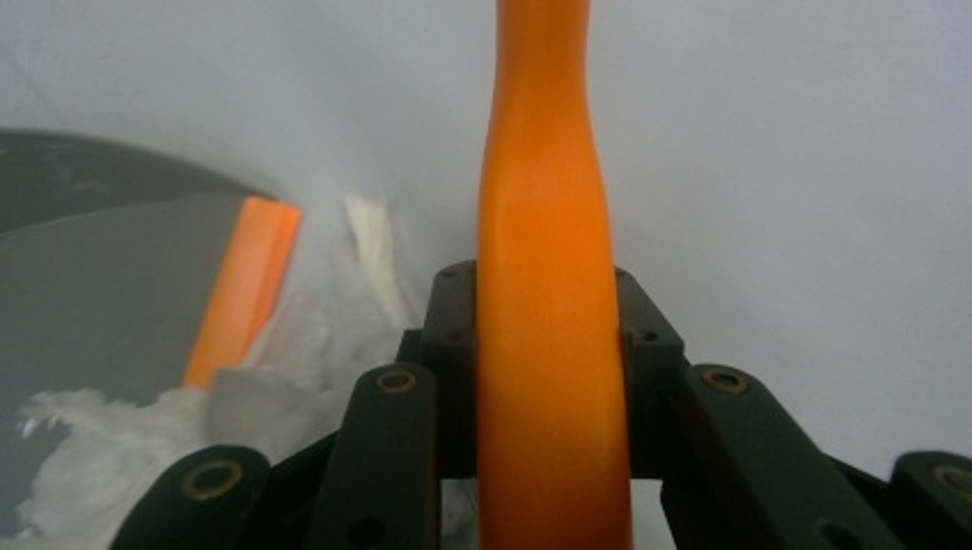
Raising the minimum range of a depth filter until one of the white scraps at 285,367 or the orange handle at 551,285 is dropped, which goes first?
the orange handle

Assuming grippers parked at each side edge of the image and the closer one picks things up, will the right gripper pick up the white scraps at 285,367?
no

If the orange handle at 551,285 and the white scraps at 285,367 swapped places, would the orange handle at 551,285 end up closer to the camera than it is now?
no

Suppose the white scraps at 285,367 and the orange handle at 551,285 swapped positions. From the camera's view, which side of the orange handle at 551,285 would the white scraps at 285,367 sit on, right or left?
right

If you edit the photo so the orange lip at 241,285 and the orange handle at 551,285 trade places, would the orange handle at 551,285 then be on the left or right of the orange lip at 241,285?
left

